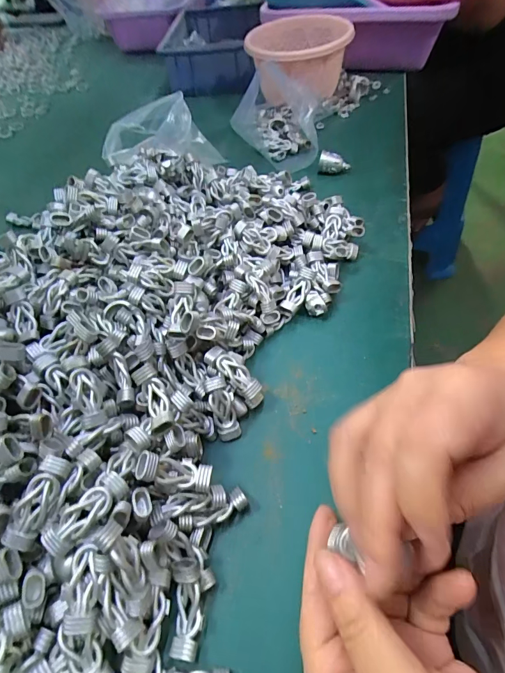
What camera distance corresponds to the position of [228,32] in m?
0.782

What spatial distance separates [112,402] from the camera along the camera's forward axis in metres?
0.250

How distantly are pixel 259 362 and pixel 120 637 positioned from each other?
0.625 ft

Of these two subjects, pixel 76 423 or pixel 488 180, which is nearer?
pixel 76 423

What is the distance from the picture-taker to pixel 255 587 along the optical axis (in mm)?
217

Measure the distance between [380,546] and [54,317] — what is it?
25.3cm

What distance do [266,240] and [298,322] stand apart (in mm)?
80

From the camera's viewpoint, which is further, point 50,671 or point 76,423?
point 76,423

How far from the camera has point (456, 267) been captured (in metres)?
1.320

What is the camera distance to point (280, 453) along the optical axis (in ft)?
0.855

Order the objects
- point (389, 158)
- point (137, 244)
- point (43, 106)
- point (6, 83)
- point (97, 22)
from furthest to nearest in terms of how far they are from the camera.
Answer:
point (97, 22) → point (6, 83) → point (43, 106) → point (389, 158) → point (137, 244)

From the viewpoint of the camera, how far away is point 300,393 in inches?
11.49

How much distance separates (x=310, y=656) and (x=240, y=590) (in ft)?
0.203

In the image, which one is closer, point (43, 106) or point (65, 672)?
point (65, 672)

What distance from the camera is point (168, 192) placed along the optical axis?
37.9cm

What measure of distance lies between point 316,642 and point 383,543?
0.058m

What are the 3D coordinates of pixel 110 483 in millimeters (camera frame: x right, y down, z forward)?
(-76, 79, 206)

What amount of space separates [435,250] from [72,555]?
1.324m

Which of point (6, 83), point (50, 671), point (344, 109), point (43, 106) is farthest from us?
point (6, 83)

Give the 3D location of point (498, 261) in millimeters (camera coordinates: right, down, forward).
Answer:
(850, -260, 1325)

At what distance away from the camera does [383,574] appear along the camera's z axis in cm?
14.9

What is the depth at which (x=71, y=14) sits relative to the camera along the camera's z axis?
915 millimetres

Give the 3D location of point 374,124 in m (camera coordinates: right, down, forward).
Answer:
(0.172, -0.299, 0.539)
